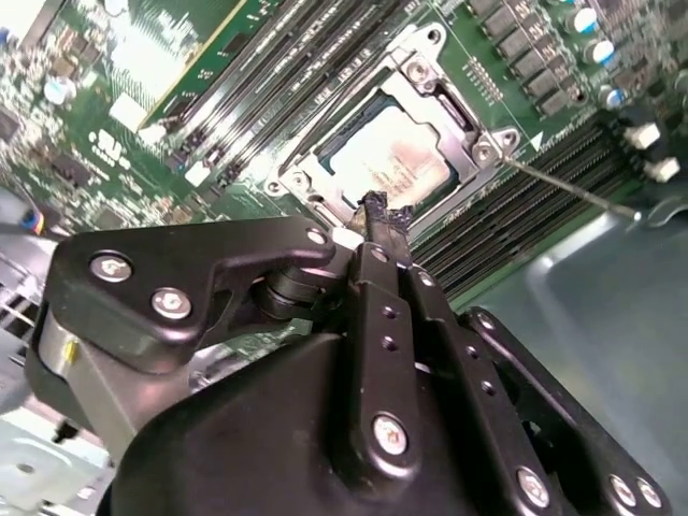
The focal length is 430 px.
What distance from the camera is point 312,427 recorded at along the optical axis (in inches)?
2.62

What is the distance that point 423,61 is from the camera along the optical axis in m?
0.17

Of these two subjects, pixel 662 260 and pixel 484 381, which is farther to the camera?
pixel 662 260

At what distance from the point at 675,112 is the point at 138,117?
235 millimetres

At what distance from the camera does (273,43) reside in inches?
6.58

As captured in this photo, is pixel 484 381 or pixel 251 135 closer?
pixel 484 381

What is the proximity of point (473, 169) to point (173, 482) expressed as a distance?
0.569ft

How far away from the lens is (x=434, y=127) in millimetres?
181

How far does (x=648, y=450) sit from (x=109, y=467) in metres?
0.21

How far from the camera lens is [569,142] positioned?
0.617 feet

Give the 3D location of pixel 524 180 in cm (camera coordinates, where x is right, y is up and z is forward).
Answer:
(8.4, 3.5, 19.7)

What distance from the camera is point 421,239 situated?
21.5cm

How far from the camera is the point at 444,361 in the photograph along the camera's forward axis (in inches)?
3.61

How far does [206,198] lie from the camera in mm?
206

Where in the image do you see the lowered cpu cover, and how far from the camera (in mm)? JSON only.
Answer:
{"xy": [311, 175], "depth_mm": 193}

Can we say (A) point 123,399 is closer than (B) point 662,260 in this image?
Yes

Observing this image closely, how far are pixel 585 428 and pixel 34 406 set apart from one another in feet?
0.62

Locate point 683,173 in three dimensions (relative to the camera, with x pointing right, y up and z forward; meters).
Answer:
(0.154, 0.037, 0.191)
